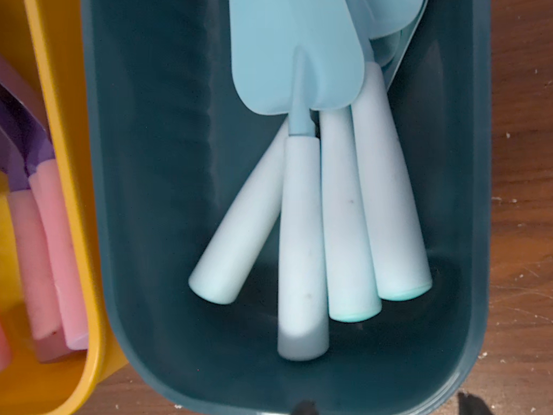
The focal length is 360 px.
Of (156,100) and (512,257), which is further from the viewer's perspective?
(156,100)

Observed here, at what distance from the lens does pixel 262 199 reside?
0.19 m

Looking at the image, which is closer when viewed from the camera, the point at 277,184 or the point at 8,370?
the point at 277,184

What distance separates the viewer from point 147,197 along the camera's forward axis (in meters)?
0.20

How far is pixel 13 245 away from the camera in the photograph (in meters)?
0.32

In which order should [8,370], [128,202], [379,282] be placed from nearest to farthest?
1. [379,282]
2. [128,202]
3. [8,370]

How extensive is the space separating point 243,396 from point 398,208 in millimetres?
105

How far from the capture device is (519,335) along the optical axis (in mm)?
167

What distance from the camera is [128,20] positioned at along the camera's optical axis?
0.19 meters

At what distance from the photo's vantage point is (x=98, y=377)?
0.20 meters

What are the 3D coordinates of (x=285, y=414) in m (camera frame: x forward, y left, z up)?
(0.152, -0.005, -0.080)

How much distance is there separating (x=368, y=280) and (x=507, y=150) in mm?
97

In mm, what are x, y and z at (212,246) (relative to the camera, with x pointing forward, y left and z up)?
(203, 31, -19)

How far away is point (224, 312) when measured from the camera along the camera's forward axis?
21.9 centimetres

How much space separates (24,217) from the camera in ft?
0.91

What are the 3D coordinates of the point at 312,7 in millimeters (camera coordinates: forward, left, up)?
(167, -18, 85)

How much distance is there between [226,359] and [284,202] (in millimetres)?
80

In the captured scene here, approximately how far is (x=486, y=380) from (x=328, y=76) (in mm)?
169

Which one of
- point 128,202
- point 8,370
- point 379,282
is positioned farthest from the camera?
point 8,370

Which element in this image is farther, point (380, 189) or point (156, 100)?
point (156, 100)

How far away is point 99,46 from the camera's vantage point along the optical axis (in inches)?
6.85

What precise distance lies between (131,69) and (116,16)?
0.02 m

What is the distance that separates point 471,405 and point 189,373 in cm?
13.9
